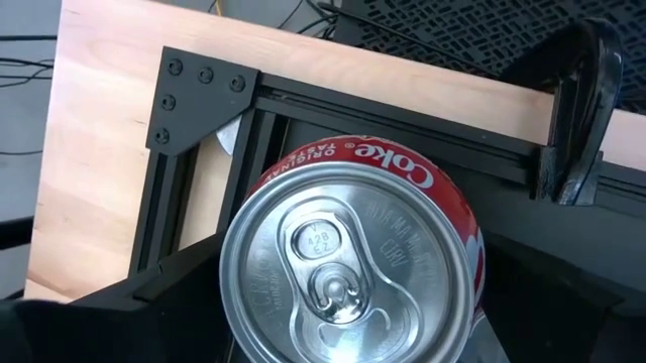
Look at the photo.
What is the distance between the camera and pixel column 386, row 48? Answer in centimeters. About 44.5 centimetres
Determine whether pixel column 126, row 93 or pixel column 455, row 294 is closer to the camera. Pixel column 455, row 294
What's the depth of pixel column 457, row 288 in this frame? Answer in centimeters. About 7.0 centimetres
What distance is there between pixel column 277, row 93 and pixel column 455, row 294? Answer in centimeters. About 14.2 centimetres
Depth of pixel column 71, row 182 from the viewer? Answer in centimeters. About 23.8 centimetres
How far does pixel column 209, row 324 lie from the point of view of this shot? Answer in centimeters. About 8.0 centimetres
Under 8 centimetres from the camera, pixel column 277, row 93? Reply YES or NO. NO
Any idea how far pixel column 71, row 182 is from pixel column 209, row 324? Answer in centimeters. About 22.6 centimetres
